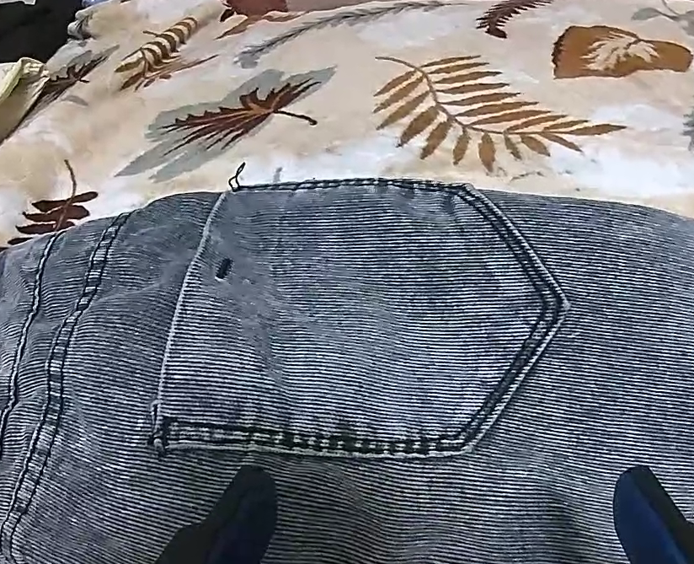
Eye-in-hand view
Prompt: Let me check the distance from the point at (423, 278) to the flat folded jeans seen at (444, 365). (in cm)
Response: 3.1cm

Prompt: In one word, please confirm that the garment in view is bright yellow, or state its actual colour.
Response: Grey.

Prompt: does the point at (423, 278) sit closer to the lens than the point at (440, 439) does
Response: Nope

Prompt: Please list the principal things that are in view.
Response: A denim garment with a pocket, a leaf-patterned fabric and two dark gripper tips are in view.

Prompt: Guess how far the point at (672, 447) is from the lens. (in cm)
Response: 13.4cm

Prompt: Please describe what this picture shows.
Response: The picture shows a grey denim garment with a stitched pocket lying on a cream fabric printed with leaves, with two dark gripper tips at the lower edge.

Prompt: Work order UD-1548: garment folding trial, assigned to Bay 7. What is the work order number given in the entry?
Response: UD-1548.

